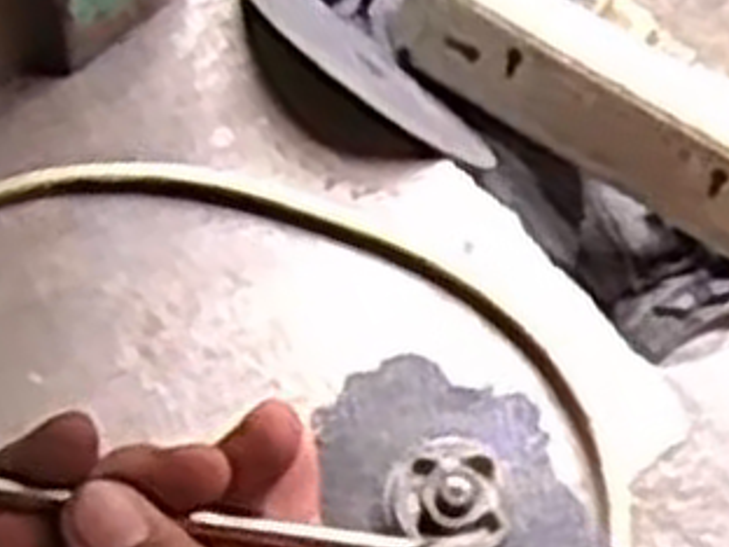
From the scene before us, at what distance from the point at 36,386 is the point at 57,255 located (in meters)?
0.048

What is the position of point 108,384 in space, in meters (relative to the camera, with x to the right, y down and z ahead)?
(-0.075, 0.033, 0.545)

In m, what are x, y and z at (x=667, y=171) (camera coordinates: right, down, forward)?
(0.098, -0.033, 0.621)

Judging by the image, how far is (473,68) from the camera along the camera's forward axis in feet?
2.143

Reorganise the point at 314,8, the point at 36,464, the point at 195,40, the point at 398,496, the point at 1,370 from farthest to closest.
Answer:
the point at 314,8
the point at 195,40
the point at 1,370
the point at 398,496
the point at 36,464

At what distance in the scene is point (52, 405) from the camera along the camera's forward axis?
21.33 inches

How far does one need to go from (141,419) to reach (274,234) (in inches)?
2.92

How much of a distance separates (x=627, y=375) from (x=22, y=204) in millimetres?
192

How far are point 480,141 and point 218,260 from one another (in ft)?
0.364

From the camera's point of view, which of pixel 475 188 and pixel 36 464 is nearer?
pixel 36 464

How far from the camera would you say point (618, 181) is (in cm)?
64.4

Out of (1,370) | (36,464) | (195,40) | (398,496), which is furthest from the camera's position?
(195,40)

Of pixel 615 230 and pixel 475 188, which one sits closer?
pixel 475 188

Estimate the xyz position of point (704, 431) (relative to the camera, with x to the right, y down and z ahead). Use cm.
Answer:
(9.9, 4.6, 55.7)

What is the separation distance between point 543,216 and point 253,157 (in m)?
0.116

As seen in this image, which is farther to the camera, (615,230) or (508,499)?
(615,230)

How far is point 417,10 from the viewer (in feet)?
2.131

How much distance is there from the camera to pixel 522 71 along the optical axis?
0.638 meters

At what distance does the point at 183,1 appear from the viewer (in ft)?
2.017

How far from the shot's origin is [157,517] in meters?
0.387

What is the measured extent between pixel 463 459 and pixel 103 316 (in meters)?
0.156

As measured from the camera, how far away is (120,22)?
1.980ft

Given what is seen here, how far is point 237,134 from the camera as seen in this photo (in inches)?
23.41
